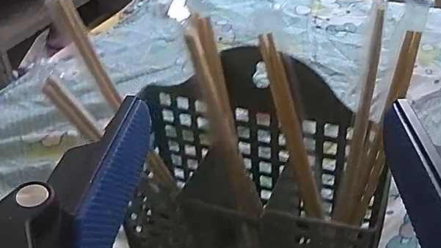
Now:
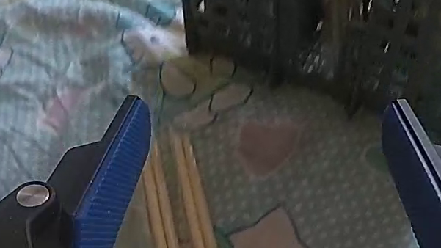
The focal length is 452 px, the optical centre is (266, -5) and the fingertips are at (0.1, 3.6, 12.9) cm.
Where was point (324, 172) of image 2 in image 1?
out of view
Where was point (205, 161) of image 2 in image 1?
out of view
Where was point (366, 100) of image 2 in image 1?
out of view
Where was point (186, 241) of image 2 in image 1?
out of view
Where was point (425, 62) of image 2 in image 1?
out of view
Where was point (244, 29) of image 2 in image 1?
[174, 246]
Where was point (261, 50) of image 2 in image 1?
out of view
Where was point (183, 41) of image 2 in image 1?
out of view
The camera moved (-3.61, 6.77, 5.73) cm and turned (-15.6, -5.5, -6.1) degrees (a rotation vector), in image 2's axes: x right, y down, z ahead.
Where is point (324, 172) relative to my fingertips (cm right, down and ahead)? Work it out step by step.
In image 1: out of view, so can't triangulate
Depth by eye ≈ 21.5 cm
Right of the camera ≈ 2.9 cm
Down from the camera ≈ 9.0 cm
From the fingertips = (right, down, depth) - fingertips = (2.9, 9.0, 21.5) - (0.1, 3.6, 12.9) = (2.8, 5.4, 8.6) cm
Between the fingers? no
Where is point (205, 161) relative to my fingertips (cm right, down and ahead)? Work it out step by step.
In image 1: out of view, so can't triangulate
Depth by eye ≈ 22.0 cm
Right of the camera ≈ -3.1 cm
Down from the camera ≈ 8.6 cm
From the fingertips = (right, down, depth) - fingertips = (-3.1, 8.6, 22.0) - (0.1, 3.6, 12.9) = (-3.2, 5.0, 9.1) cm
Between the fingers? no
